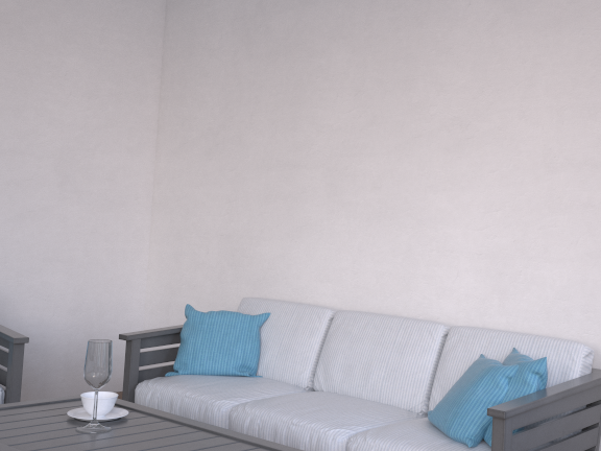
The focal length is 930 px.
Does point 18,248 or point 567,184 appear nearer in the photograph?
point 567,184

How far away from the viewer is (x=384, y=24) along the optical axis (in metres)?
4.52

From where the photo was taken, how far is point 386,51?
4.51 m

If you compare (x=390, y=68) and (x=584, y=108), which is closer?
(x=584, y=108)

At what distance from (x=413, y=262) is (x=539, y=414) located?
1291 mm

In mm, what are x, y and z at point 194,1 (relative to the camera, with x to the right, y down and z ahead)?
(-642, -1358, 5611)

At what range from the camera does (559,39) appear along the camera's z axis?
382 centimetres

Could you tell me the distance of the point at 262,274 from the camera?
509cm

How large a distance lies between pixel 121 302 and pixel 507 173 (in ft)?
8.86

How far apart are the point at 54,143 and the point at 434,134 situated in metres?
2.27

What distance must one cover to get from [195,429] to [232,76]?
8.67 ft

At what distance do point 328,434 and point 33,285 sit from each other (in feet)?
7.75

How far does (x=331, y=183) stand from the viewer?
15.6 feet

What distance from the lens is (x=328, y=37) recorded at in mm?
4800

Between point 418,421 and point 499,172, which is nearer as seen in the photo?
point 418,421

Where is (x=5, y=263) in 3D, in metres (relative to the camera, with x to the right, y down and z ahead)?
(-1.58, 0.20, 5.19)

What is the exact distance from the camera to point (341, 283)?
4.67 m

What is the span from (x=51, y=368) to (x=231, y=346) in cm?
137

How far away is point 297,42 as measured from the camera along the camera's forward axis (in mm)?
4962

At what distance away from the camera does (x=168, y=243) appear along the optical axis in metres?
5.69

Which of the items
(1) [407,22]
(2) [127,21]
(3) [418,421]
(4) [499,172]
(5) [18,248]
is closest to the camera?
(3) [418,421]

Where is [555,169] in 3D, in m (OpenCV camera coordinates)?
(1.07, -0.23, 3.82)

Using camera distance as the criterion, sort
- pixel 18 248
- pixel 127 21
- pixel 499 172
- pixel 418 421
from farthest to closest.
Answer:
pixel 127 21 > pixel 18 248 > pixel 499 172 > pixel 418 421
